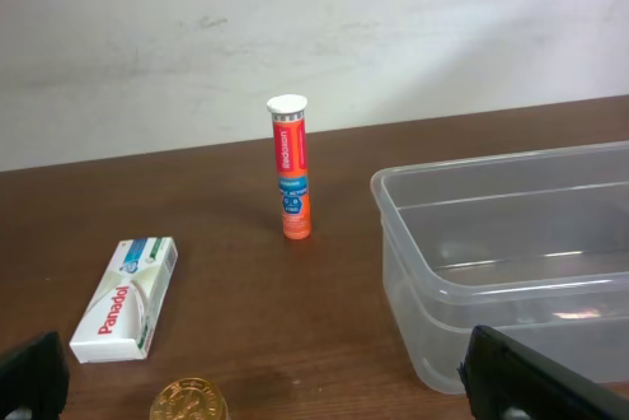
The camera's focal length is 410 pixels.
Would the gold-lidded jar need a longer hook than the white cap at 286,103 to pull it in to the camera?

No

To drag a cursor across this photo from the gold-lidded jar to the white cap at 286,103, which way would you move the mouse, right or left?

Right

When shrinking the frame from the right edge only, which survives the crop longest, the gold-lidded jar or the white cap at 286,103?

The gold-lidded jar

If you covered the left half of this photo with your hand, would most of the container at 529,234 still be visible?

Yes

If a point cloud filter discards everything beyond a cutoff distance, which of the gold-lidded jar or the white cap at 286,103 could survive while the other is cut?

The gold-lidded jar

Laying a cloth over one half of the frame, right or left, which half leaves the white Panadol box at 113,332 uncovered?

Right

